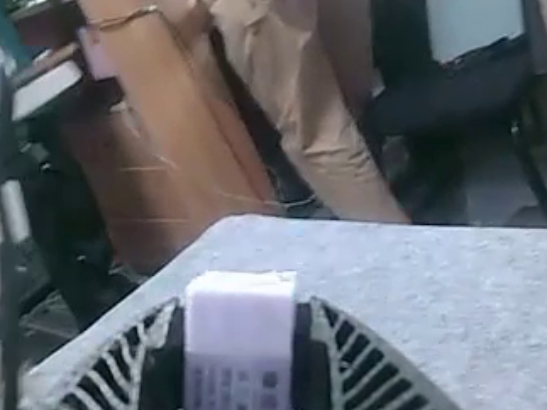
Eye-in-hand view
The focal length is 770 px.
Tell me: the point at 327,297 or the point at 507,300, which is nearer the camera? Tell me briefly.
Looks like the point at 507,300.
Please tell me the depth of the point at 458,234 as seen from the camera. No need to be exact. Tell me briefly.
It's 57 centimeters away.
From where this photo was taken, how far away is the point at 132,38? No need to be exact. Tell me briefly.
Estimated at 170 centimeters.
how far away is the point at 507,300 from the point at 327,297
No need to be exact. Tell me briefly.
That's roughly 14 centimeters.
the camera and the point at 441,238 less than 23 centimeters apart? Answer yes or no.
No.
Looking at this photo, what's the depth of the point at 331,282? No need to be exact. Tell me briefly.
57 centimeters from the camera.
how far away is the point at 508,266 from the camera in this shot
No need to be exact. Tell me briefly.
The point at 508,266 sits about 50 centimeters away.
